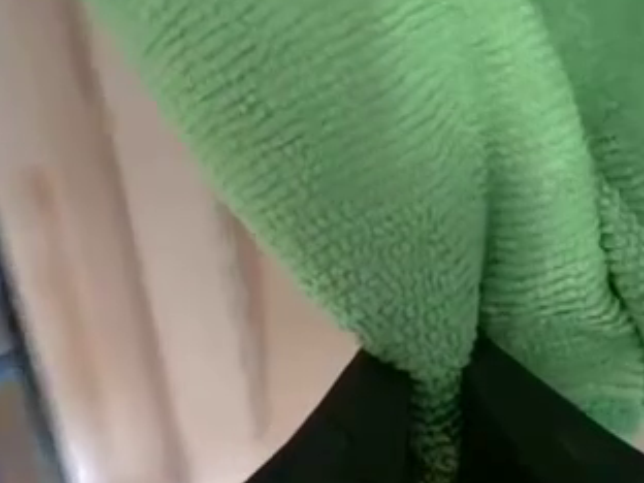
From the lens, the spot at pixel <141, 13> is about 9.5 centimeters away.
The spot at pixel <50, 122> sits 21.4 centimeters from the camera.
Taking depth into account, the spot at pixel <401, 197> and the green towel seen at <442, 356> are 2.2 centimeters apart.
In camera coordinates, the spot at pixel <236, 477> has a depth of 20.6 centimeters.
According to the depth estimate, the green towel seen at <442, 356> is 9.0 centimeters from the camera.
